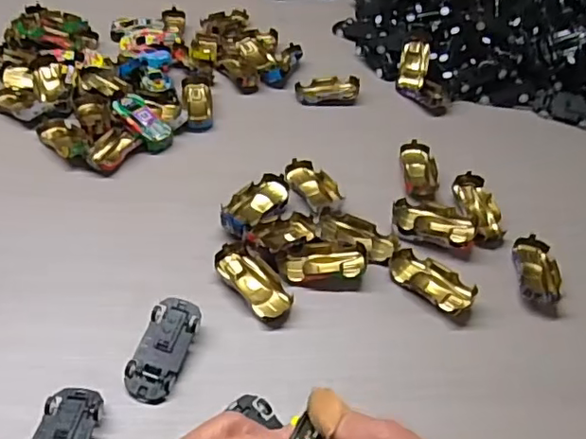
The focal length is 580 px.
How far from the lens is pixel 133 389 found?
345 mm

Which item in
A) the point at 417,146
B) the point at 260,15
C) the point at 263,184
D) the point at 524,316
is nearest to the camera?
the point at 524,316

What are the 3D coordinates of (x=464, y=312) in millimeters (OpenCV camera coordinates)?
(120, 66, 412)

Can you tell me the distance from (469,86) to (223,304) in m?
0.362

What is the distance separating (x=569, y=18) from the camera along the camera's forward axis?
64.6 cm

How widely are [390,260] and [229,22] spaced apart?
14.93 inches

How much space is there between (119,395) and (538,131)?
460mm

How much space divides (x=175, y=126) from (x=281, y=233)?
5.88 inches

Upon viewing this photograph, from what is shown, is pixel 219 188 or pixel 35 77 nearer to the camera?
pixel 219 188

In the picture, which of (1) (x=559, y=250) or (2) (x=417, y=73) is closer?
(1) (x=559, y=250)

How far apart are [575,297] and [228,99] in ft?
1.157

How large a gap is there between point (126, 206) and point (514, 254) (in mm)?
308

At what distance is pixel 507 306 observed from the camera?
424 millimetres

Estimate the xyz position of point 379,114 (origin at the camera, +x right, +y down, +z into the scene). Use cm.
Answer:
(8.6, -10.5, 58.3)

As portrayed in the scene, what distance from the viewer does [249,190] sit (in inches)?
18.15

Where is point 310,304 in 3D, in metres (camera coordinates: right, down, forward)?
(0.012, 0.059, 0.407)

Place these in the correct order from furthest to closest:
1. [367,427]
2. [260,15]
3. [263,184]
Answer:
[260,15], [263,184], [367,427]

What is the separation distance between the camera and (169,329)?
1.192 feet

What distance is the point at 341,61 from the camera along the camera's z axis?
638 mm

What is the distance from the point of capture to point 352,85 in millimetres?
586

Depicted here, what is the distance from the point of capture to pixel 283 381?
14.54 inches

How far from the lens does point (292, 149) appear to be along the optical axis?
514 millimetres
